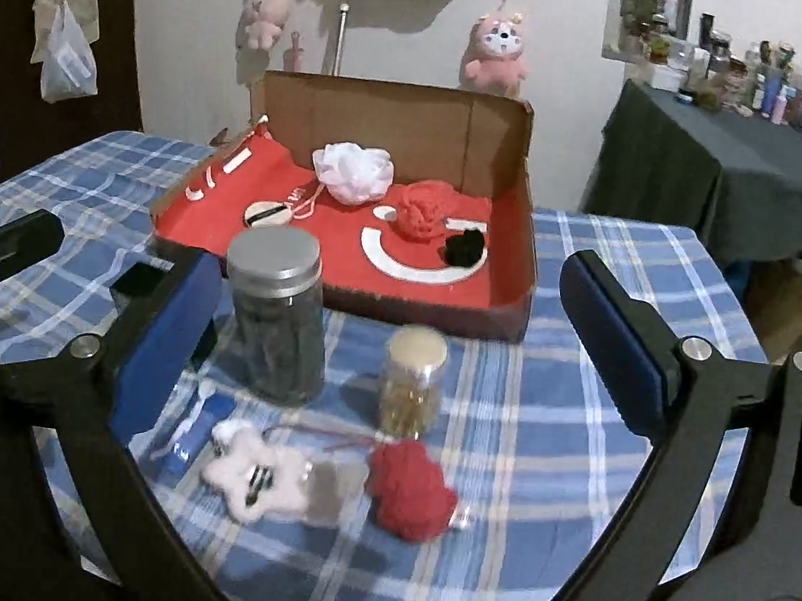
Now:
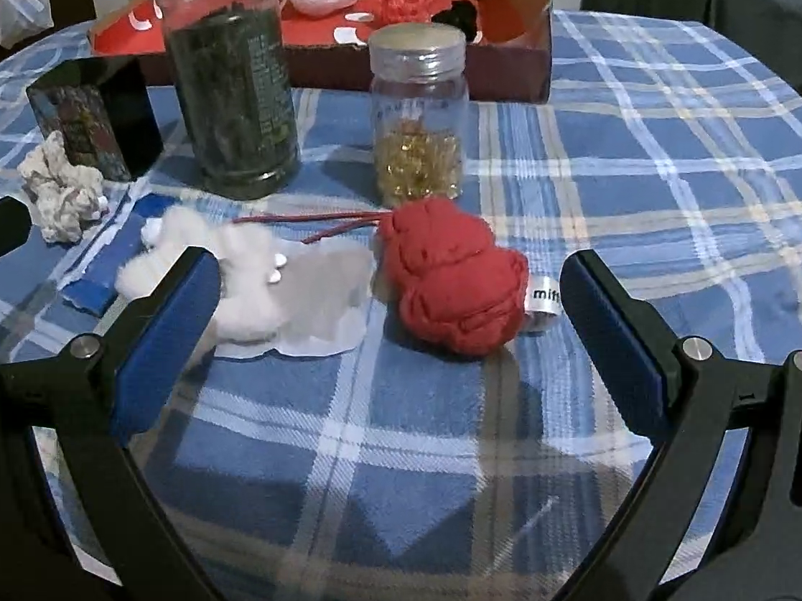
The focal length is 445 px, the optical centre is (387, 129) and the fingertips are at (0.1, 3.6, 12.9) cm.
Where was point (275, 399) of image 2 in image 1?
[298, 546]
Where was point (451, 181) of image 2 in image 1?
[429, 422]
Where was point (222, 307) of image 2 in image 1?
[270, 494]
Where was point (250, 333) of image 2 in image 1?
[287, 509]
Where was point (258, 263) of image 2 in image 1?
[294, 468]
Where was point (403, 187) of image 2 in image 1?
[395, 424]
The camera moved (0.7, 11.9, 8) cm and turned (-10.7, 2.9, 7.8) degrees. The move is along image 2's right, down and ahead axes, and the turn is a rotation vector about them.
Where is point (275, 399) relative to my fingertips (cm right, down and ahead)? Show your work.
Match in image 1: (298, 546)
Lens distortion: large, but it has little effect on this depth
Without the rotation = (298, 546) rotated by (10.7, -2.9, -7.8) degrees = (333, 422)
Disparity in x = 333 - 275 = 58 px
Pixels from centre = 333 - 387 = -54 px
Depth = (focal length * move right - pixels from centre * move ahead) / disparity = (445 * 0.7 - (-54) * 8) / 58 = (311.5 - (-432)) / 58 = 743.5 / 58 = 12.8 cm
Right of the camera ~ -3.8 cm
Down from the camera ~ 9.2 cm
Offset = (right, down, depth) - fingertips = (-3.8, 9.2, 12.8) - (0.1, 3.6, 12.9) = (-3.9, 5.6, -0.1) cm
Would the fingertips close on that exact spot? no
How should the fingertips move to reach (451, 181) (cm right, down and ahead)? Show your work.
Match in image 1: (429, 422)
Lens distortion: too large to triangulate
Estimated depth ~ 20.1 cm
Right of the camera = (x - centre x) * depth / focal length = (451 - 387) * 20.1 / 445 = 2.9 cm
Down from the camera = (y - centre y) * depth / focal length = (181 - 129) * 20.1 / 445 = 2.3 cm
Offset = (right, down, depth) - fingertips = (2.9, 2.3, 20.1) - (0.1, 3.6, 12.9) = (2.8, -1.3, 7.2) cm
Would the fingertips close on that exact spot? no
